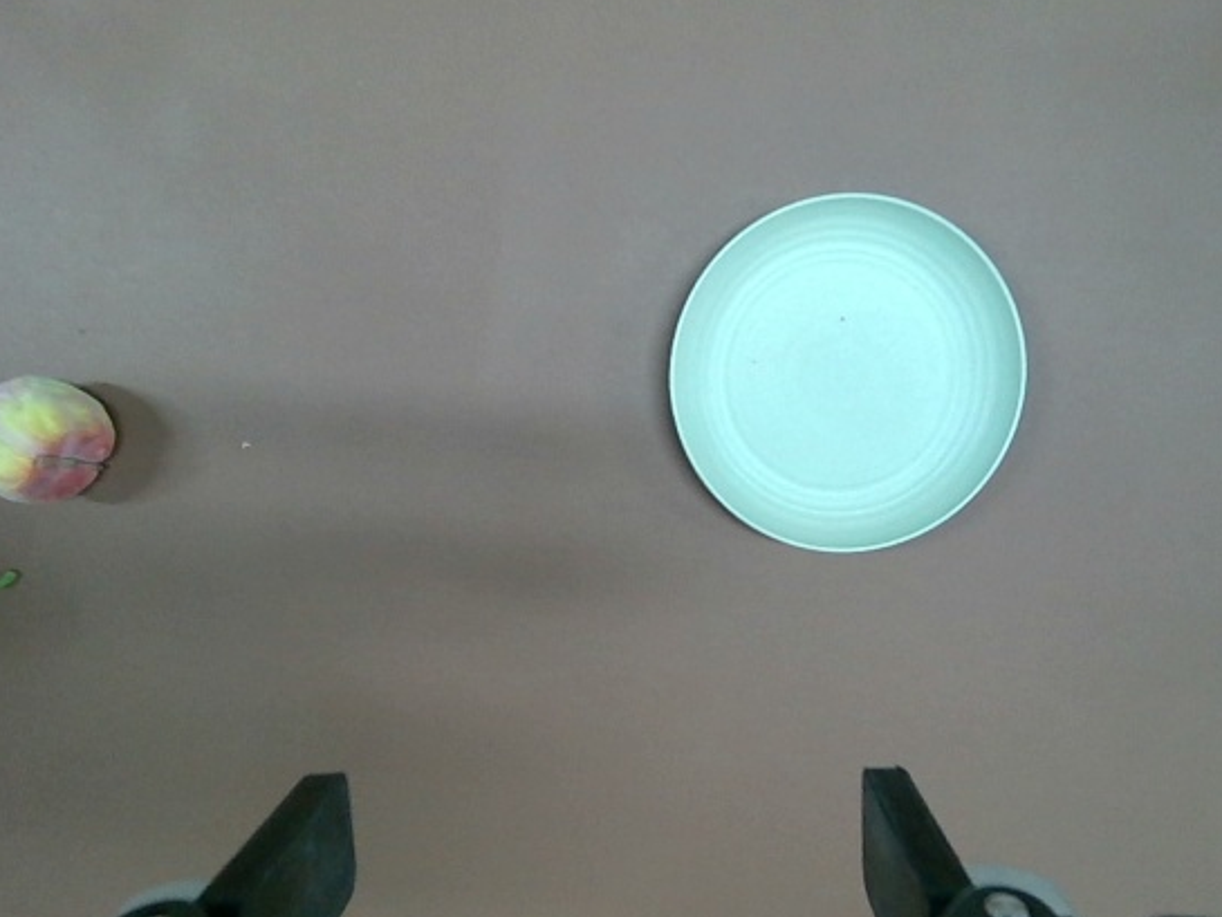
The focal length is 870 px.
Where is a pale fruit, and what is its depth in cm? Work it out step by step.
Location: (34, 438)
Opposite edges: (2, 495), (69, 384)
Apparent span = √((69 − 2)² + (495 − 384)²) = 130 px
Real span ≈ 7.6 cm
Depth = focal length × real span ÷ apparent span = 870 × 7.6 ÷ 130 = 50.9 cm
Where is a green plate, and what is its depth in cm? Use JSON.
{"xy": [846, 373], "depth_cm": 56.2}
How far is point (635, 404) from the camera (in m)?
0.570
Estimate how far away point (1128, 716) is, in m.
0.598
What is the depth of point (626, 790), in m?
0.606
